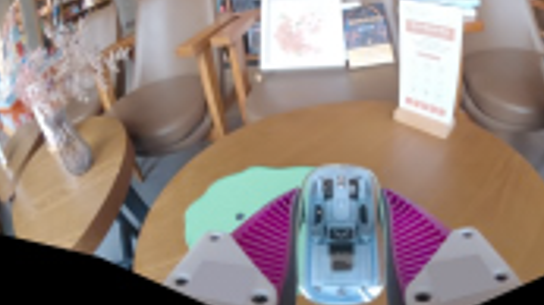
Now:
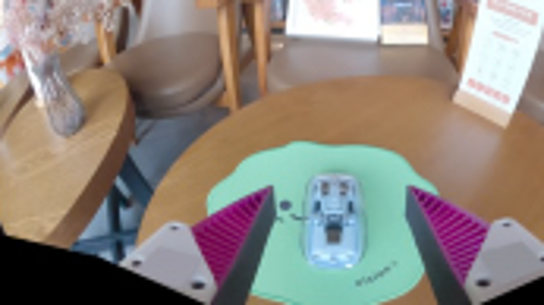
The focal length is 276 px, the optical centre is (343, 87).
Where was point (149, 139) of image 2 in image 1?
[154, 175]
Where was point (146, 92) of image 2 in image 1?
[143, 134]
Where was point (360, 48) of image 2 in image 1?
[330, 74]
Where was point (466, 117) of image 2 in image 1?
[407, 133]
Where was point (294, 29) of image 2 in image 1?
[268, 65]
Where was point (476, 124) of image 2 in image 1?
[414, 138]
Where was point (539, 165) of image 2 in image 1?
[477, 171]
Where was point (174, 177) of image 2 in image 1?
[163, 200]
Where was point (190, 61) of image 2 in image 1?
[179, 103]
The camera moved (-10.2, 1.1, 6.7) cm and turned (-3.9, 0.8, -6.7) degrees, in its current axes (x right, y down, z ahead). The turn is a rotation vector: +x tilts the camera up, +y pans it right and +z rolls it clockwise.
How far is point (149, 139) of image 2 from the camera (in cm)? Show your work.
In image 1: (154, 175)
Lens distortion: too large to triangulate
Estimated depth: about 104.2 cm
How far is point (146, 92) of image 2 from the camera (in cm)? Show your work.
In image 1: (143, 134)
Lens distortion: too large to triangulate
Estimated depth: about 60.3 cm
